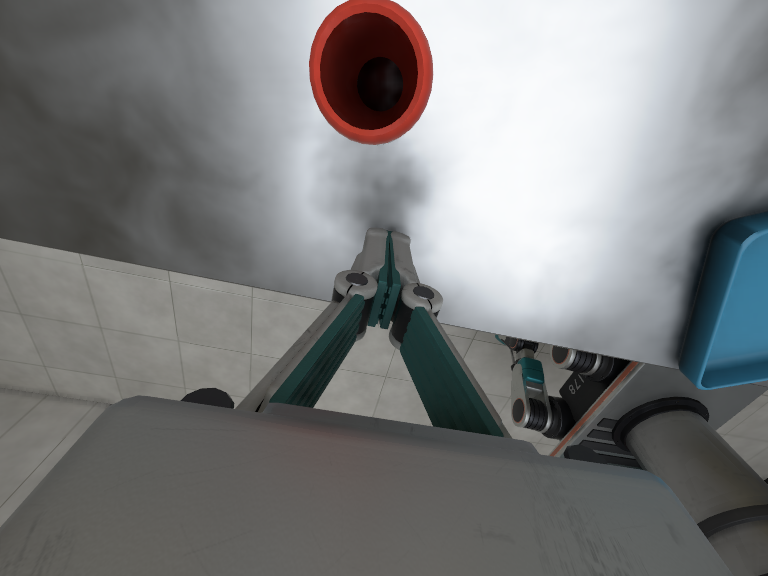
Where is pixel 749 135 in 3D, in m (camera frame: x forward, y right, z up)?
(0.152, 0.174, 0.073)

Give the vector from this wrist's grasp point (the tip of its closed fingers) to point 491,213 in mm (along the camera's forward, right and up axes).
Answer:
(1, 58, 26)

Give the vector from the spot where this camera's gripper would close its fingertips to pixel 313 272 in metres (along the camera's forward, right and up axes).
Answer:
(0.022, -0.043, -0.005)

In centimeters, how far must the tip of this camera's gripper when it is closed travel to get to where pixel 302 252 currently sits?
5.0

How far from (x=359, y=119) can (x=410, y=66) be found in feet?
0.065

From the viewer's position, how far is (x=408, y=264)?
0.485 ft

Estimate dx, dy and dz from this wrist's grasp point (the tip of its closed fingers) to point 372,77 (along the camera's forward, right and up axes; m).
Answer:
(-0.033, -0.005, 0.077)

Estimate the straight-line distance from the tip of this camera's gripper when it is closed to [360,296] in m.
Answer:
0.059

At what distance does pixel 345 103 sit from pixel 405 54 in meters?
0.020

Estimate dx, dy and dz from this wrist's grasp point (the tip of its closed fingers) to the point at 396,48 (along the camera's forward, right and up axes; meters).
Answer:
(-0.079, 0.003, 0.055)

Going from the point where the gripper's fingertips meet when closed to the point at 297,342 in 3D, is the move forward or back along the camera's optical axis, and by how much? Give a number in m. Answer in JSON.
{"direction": "back", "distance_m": 0.073}

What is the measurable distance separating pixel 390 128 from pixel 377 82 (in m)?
0.103

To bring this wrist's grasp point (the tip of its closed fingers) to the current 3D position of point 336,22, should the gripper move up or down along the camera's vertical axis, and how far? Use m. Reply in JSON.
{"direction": "up", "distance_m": 0.027}

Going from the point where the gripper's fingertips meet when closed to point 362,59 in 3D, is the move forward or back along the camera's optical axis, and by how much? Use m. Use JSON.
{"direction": "back", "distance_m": 0.051}

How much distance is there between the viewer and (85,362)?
4.638 ft

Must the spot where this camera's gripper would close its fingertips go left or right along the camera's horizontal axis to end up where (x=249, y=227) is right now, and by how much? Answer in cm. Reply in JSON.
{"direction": "left", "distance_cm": 7.5}

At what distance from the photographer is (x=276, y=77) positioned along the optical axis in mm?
142

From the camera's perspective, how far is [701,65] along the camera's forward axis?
138 mm

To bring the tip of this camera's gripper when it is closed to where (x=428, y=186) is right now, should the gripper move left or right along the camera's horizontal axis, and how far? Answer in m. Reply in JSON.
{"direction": "right", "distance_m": 0.023}

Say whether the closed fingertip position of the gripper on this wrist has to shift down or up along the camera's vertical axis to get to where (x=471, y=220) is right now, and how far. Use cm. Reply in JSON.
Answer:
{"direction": "up", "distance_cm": 2.3}
